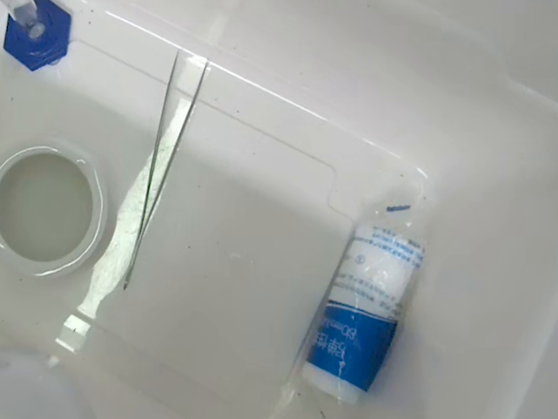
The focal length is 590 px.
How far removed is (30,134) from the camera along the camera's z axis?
0.32 metres

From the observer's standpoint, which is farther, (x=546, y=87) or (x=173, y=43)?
(x=173, y=43)

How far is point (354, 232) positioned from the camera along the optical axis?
1.175 ft

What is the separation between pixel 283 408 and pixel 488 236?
0.436 feet

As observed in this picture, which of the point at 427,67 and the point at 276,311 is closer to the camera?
the point at 427,67

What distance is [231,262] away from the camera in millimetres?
345

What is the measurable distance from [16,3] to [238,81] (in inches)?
5.29

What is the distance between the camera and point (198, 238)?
34.2 cm

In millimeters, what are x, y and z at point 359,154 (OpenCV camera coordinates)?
(39, -29, 361)

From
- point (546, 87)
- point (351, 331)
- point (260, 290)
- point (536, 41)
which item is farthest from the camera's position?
point (260, 290)

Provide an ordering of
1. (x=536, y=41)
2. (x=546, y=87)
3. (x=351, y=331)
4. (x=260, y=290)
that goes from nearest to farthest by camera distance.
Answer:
1. (x=536, y=41)
2. (x=546, y=87)
3. (x=351, y=331)
4. (x=260, y=290)

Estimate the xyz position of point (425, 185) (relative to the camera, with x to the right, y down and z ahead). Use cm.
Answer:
(7.2, -1.3, 36.4)

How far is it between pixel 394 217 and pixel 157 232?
0.412ft

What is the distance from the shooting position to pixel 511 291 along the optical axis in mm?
277

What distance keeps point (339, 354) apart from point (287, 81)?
137mm

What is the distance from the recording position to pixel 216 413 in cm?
33.9

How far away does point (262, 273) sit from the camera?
1.141ft

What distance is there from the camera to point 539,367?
24.7 centimetres

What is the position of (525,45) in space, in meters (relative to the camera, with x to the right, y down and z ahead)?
(0.081, -0.055, 0.244)

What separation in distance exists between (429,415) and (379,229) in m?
0.09

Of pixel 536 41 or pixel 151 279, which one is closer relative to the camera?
pixel 536 41

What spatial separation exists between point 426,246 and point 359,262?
1.46 inches

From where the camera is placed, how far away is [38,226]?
0.983 feet
